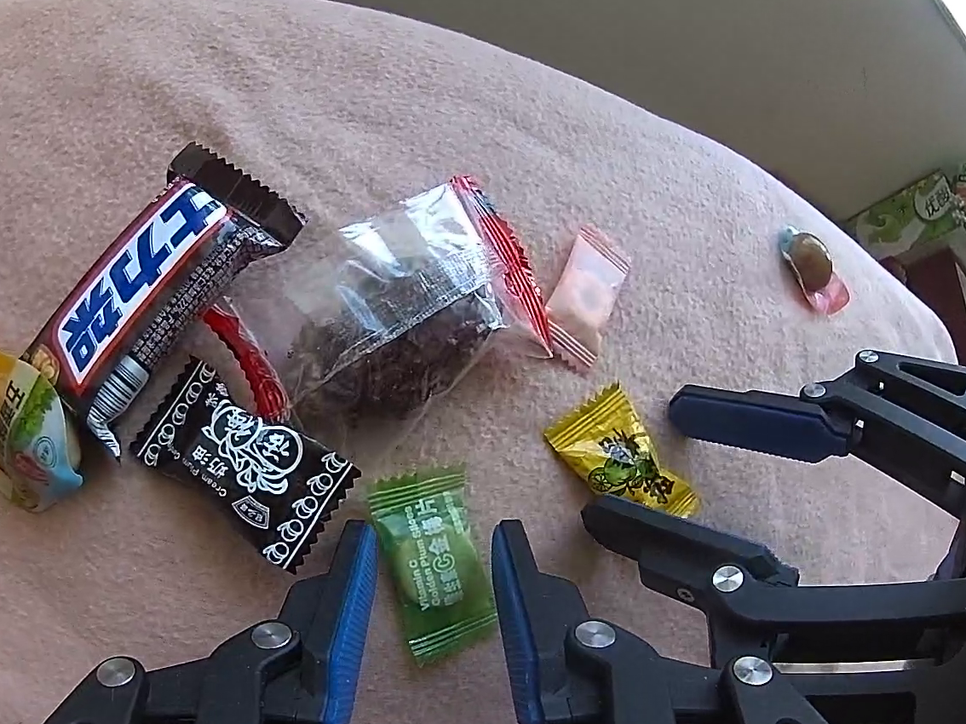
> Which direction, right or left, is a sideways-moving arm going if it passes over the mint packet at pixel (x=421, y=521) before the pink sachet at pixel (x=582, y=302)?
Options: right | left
right
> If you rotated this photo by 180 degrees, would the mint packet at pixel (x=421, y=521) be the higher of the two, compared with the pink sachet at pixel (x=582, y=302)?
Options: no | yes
yes
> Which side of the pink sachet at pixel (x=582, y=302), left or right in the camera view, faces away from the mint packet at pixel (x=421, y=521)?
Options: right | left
right
